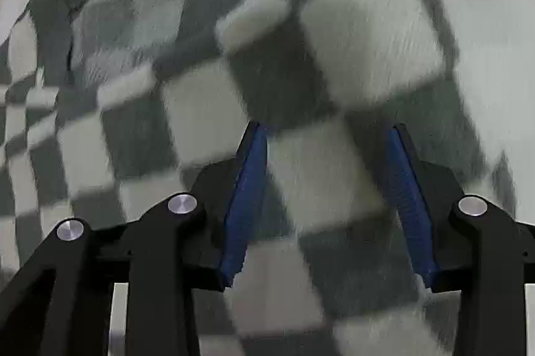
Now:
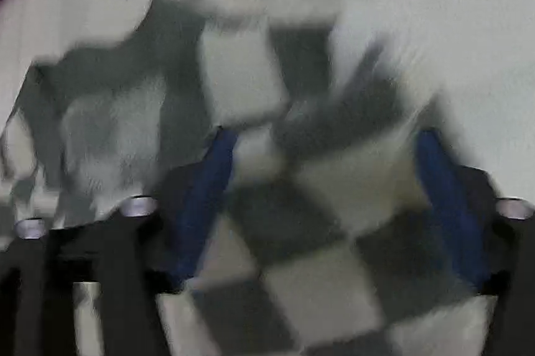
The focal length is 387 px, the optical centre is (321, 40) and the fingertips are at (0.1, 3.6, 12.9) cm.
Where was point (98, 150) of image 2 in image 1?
[110, 44]
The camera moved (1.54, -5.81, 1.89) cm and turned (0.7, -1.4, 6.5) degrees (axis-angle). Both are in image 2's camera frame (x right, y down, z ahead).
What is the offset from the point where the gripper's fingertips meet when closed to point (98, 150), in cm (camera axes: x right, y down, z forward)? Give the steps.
In image 1: (110, 44)
Lens distortion: too large to triangulate
Depth ≈ 24.2 cm
Right of the camera ≈ -16.4 cm
Down from the camera ≈ 8.2 cm
From the fingertips = (right, down, depth) - fingertips = (-16.4, 8.2, 24.2) - (0.1, 3.6, 12.9) = (-16.5, 4.6, 11.3) cm
Is that point where the fingertips would close? no
